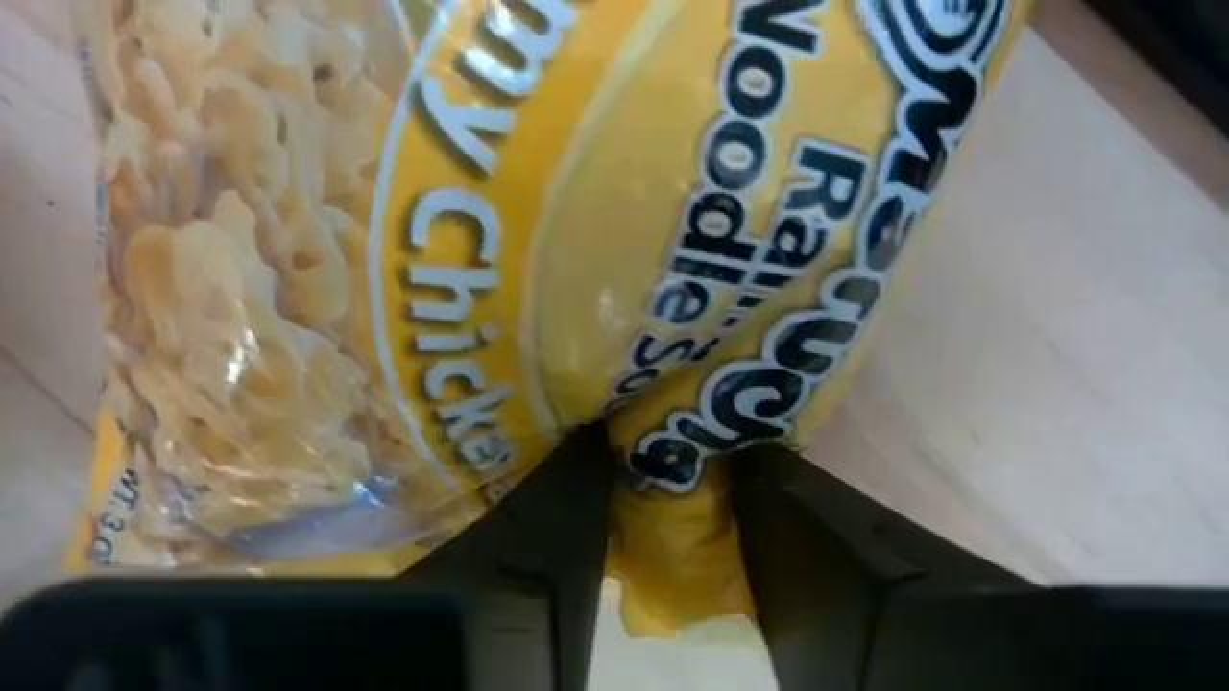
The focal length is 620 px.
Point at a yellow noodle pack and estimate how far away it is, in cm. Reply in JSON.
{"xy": [496, 221], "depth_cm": 5.8}
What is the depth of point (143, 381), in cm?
6.9
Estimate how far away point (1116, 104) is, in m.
0.088
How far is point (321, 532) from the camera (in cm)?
7.5
